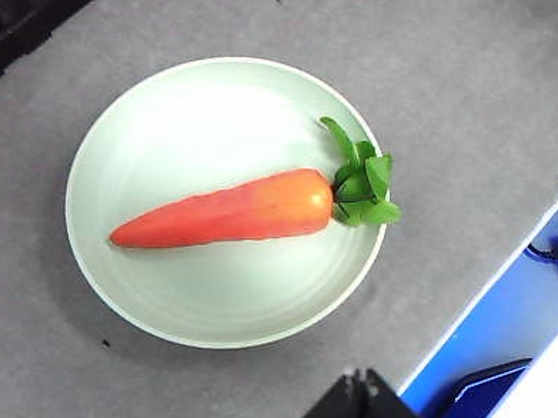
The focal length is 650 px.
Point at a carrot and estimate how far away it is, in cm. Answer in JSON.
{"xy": [287, 203], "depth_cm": 39.7}
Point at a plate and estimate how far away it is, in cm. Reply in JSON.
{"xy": [221, 123], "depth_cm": 44.6}
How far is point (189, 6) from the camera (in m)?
0.486
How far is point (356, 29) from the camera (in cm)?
48.6
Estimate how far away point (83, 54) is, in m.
0.468
